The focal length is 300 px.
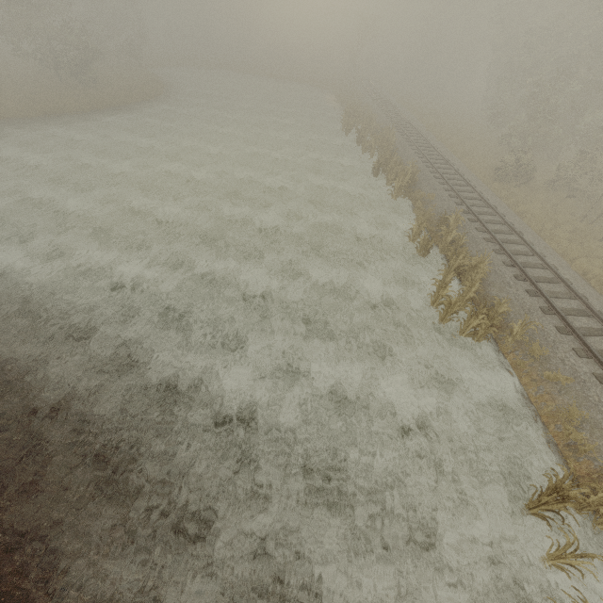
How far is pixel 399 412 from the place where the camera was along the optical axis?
908cm

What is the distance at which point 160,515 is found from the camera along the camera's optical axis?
669 centimetres

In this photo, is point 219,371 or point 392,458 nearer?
point 392,458

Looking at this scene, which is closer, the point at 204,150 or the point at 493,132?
the point at 204,150

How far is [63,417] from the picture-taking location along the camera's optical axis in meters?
7.98

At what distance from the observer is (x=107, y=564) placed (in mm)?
6031

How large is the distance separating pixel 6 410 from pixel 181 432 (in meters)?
4.65

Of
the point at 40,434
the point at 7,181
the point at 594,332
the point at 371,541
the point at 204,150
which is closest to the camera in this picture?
the point at 371,541

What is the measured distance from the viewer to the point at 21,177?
17.6 m

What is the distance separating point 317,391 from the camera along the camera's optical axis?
9.31 meters

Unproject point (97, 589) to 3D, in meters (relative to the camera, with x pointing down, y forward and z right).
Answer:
(5.51, 5.77, -3.90)

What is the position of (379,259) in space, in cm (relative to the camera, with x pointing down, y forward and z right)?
(-206, 1483, 382)

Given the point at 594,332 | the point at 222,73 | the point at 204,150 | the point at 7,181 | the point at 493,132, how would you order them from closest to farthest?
the point at 594,332 < the point at 7,181 < the point at 204,150 < the point at 493,132 < the point at 222,73

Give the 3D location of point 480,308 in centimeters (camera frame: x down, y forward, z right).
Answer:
(26, 1123, 669)

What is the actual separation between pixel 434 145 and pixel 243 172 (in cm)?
1733

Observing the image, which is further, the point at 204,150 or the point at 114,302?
the point at 204,150

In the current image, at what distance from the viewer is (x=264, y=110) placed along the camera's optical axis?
3362cm

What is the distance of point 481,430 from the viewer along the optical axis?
29.2 ft

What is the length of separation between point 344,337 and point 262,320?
3.09m

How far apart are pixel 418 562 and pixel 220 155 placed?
25110 mm
